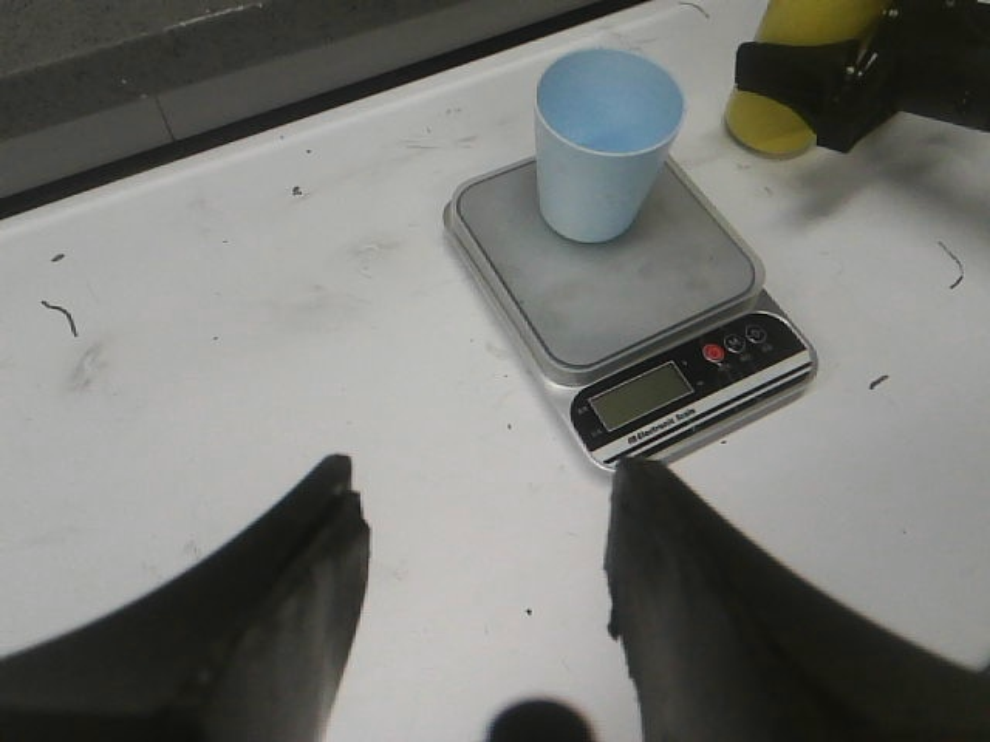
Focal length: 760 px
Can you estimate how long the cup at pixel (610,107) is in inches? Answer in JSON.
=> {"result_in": 4}
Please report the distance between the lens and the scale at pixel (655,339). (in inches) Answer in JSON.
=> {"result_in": 16}
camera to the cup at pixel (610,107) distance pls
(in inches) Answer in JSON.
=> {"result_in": 16}
